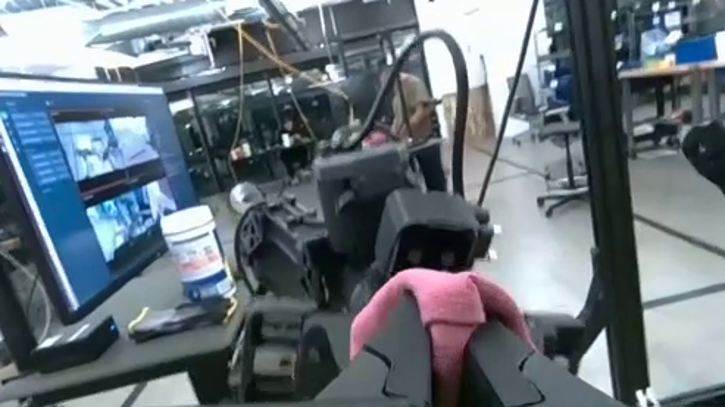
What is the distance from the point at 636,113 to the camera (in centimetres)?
576.7

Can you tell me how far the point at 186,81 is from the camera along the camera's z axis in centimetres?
574.4

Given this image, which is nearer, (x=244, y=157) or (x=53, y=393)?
(x=53, y=393)

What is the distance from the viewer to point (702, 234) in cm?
318.2

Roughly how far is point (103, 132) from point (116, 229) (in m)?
0.22

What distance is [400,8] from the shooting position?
6055 millimetres

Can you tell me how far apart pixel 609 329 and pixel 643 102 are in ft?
20.28

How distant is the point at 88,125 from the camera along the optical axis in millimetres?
1028

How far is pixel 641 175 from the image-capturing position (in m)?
4.84

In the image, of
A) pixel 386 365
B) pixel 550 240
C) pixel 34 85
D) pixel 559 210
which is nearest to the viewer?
pixel 386 365

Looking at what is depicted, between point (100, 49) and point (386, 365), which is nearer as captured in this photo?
point (386, 365)

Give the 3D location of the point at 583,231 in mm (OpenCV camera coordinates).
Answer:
(1873, 237, 3918)

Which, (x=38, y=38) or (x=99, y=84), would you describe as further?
(x=38, y=38)

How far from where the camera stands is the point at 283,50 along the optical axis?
19.457 feet

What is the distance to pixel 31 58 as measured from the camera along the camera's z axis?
17.581 feet

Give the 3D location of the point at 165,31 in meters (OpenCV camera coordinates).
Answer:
(-2.266, -1.984, 5.702)

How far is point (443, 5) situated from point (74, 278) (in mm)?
6018

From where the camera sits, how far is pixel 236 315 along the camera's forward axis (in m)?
1.05

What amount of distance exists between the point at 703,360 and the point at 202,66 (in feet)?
18.66

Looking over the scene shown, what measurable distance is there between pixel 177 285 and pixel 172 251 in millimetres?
161

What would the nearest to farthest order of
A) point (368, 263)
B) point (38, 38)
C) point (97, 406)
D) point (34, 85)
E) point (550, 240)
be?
point (368, 263), point (34, 85), point (97, 406), point (550, 240), point (38, 38)

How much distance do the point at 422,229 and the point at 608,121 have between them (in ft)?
1.15

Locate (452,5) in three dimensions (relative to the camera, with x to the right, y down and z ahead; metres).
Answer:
(1.147, -2.508, 6.061)
